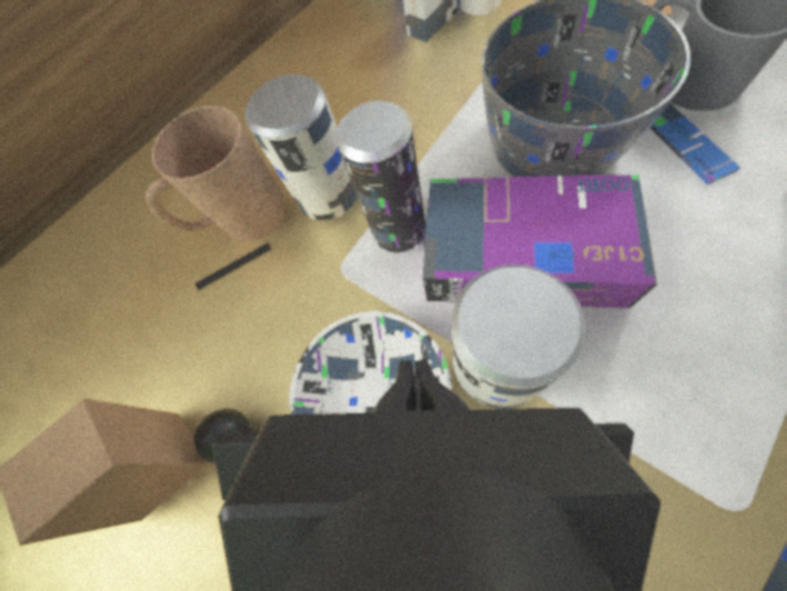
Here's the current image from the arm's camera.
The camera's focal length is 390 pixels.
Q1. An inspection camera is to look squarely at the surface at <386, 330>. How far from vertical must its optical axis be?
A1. 48 deg

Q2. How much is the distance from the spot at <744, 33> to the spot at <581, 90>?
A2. 14.8 centimeters

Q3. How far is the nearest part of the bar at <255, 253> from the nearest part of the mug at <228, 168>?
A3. 1.0 centimeters

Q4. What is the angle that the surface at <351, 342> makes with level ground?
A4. 46 deg

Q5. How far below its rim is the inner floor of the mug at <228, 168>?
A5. 9.8 centimeters

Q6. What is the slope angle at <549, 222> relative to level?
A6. 0 deg

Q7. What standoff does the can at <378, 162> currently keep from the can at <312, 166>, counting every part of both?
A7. 3.2 centimeters

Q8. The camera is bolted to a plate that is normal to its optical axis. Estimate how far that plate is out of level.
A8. 24 deg

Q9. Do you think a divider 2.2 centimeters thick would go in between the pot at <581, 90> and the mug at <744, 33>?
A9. yes

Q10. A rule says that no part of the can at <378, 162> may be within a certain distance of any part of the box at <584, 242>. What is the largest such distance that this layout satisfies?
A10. 0.5 centimeters

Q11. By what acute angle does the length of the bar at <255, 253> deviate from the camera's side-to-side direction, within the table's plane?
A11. 29 deg

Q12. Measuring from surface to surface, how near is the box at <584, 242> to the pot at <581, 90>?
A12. 1.2 centimeters

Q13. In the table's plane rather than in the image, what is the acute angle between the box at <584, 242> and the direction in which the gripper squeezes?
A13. 7 deg

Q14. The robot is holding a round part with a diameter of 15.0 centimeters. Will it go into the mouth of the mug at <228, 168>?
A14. no

